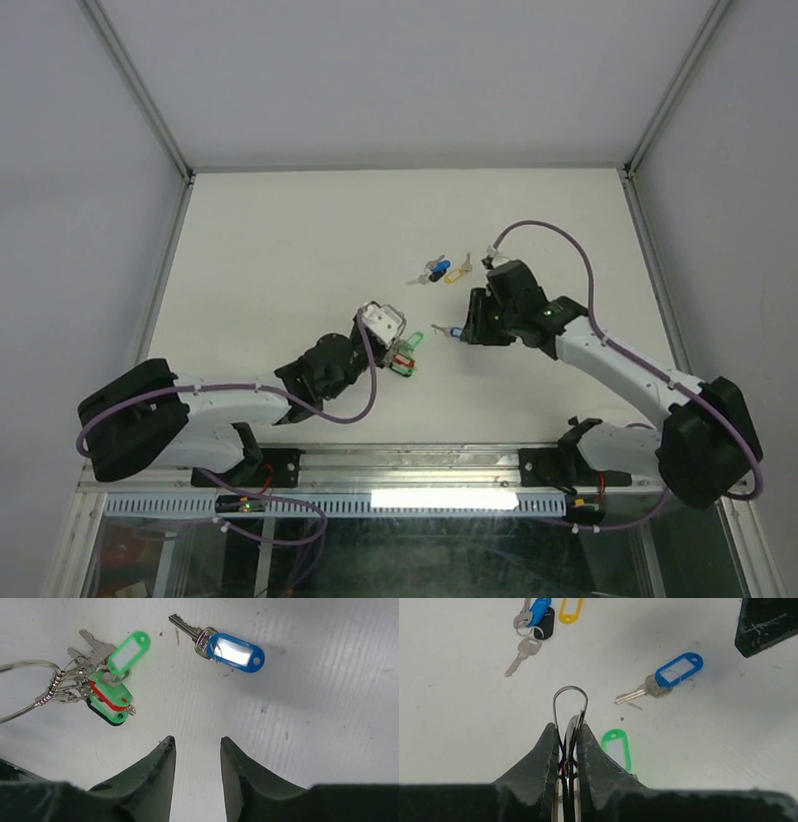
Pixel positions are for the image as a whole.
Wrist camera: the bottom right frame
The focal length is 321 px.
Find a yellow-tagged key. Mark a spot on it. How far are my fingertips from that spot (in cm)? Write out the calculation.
Where the fingertips would meet: pixel (572, 730), depth: about 14.9 cm
Yellow-tagged key: pixel (571, 603), depth: about 36.4 cm
Ahead = object depth - fingertip depth = 36.4 - 14.9 = 21.5 cm
Right of the fingertips: about -0.1 cm
Down from the fingertips: about -11.9 cm
Total distance = sqrt(ahead^2 + right^2 + down^2) = sqrt(21.5^2 + (-0.1)^2 + (-11.9)^2) = 24.6 cm
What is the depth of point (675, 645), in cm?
30.8
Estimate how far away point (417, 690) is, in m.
0.344
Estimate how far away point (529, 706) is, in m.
0.305
